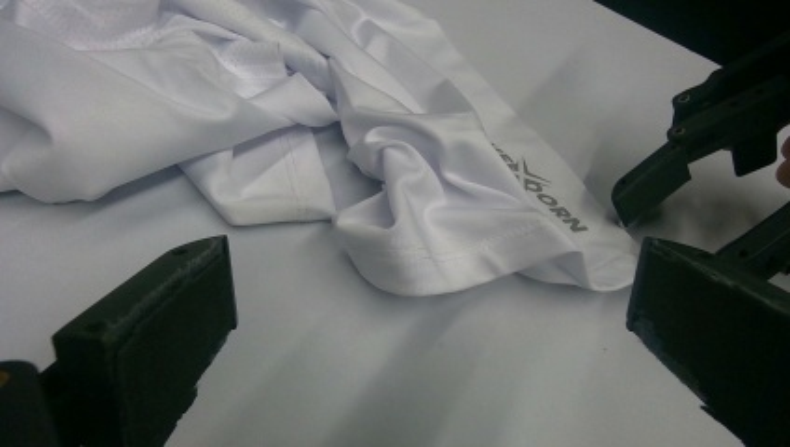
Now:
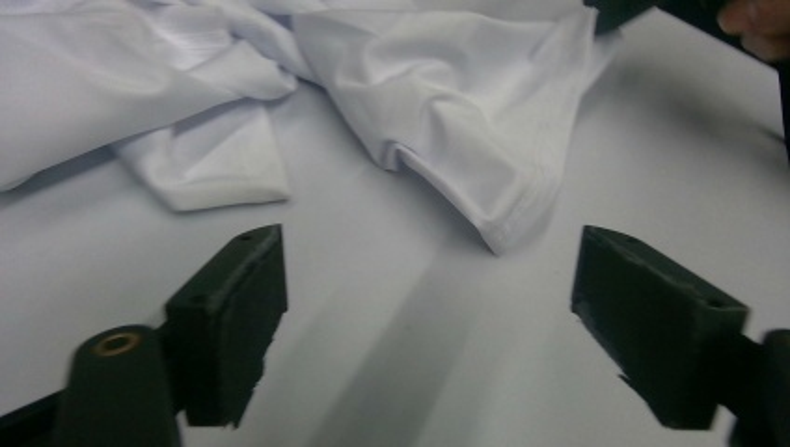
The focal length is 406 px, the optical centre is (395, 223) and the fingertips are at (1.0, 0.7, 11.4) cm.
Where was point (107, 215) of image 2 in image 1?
[173, 226]
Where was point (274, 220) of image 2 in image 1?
[319, 238]
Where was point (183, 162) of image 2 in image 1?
[240, 181]
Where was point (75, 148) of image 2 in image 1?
[153, 165]
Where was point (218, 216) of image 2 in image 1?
[271, 232]
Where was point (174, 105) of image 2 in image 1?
[237, 129]
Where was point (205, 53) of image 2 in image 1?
[265, 83]
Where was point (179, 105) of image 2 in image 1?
[242, 129]
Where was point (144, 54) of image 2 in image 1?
[216, 85]
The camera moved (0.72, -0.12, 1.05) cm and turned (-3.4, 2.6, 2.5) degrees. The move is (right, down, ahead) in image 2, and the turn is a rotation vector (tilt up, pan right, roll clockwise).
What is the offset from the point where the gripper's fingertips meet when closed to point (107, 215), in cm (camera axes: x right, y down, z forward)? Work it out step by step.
Match in image 1: (173, 226)
Lens distortion: small
Without the rotation = (173, 226) rotated by (3.4, -2.6, -2.5) degrees = (148, 212)
Shift in x = 148 - 107 = 41 px
Pixels from centre = 148 - 395 = -247 px
Depth = (focal length * move right - pixels from centre * move ahead) / shift = (406 * 0.72 - (-247) * 1.05) / 41 = (292.32 - (-259.35)) / 41 = 551.67 / 41 = 13.5 cm
Right of the camera = (x - centre x) * depth / focal length = (107 - 395) * 13.5 / 406 = -9.6 cm
Down from the camera = (y - centre y) * depth / focal length = (215 - 223) * 13.5 / 406 = -0.3 cm
From the fingertips = (right, down, depth) - fingertips = (-9.6, -0.3, 13.5) - (1.0, 0.7, 11.4) = (-10.6, -1.0, 2.1) cm
Is that point where the fingertips would close? no
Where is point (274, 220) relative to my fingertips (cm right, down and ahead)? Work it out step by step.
Match in image 1: (319, 238)
Lens distortion: small
Without the rotation = (319, 238) rotated by (3.4, -2.6, -2.5) degrees = (300, 218)
Shift in x = 300 - 274 = 26 px
Pixels from centre = 300 - 395 = -95 px
Depth = (focal length * move right - pixels from centre * move ahead) / shift = (406 * 0.72 - (-95) * 1.05) / 26 = (292.32 - (-99.75)) / 26 = 392.07 / 26 = 15.1 cm
Right of the camera = (x - centre x) * depth / focal length = (274 - 395) * 15.1 / 406 = -4.5 cm
Down from the camera = (y - centre y) * depth / focal length = (220 - 223) * 15.1 / 406 = -0.1 cm
From the fingertips = (right, down, depth) - fingertips = (-4.5, -0.1, 15.1) - (1.0, 0.7, 11.4) = (-5.5, -0.8, 3.7) cm
Is that point where the fingertips would close? no
